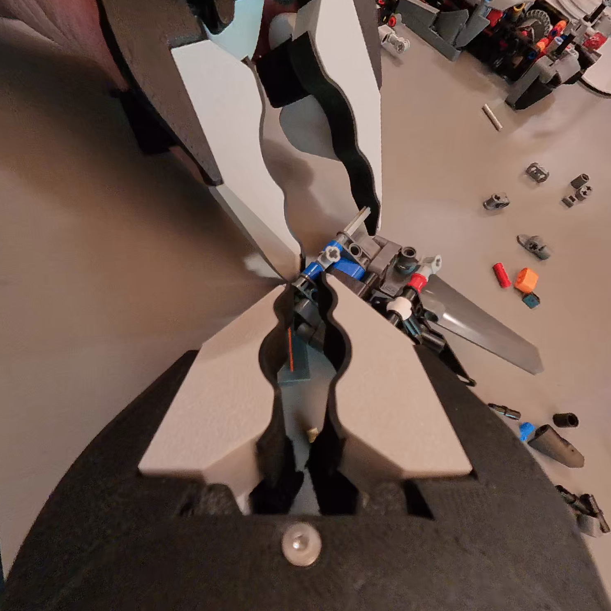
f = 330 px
Of the two, point (386, 514) and point (457, 367), which one is farther back?
A. point (386, 514)
B. point (457, 367)
B.
Okay, how far behind point (328, 354) does point (61, 366) sit?
A. 26 mm
B. 15 mm
A.
Can you tell how much farther the camera is from point (509, 218) than from point (141, 313)?
A. 73 mm
B. 150 mm
C. 36 mm
D. 308 mm
A.
